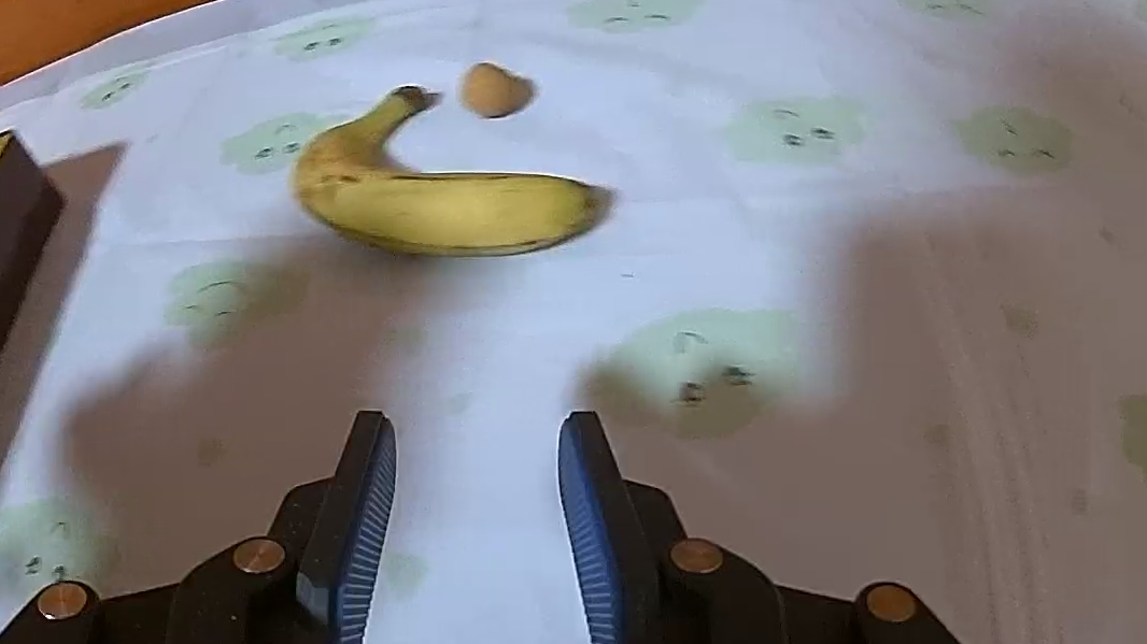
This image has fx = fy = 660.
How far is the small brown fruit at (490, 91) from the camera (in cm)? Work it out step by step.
Real size ≈ 3.0 cm
Edge pixels: (461, 76), (522, 108)
Size in the image = sqrt((522 - 461)^2 + (108 - 76)^2) = 69 px
Distance = focal length * real size / size in the image = 660 * 3.0 / 69 = 28.7 cm
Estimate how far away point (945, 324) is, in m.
0.175
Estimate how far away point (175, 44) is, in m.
0.432
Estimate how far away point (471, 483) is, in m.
0.183
